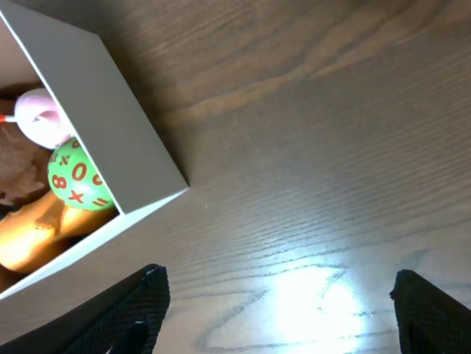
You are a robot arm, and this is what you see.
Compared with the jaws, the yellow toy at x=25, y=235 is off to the left.
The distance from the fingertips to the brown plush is 0.323 m.
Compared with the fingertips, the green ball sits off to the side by 0.153 m left.
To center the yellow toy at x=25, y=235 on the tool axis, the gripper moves 0.234 m left and 0.099 m down.
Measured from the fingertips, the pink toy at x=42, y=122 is 0.299 m away.
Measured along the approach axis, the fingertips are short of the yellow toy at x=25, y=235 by 0.167 m.
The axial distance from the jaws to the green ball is 0.142 m.
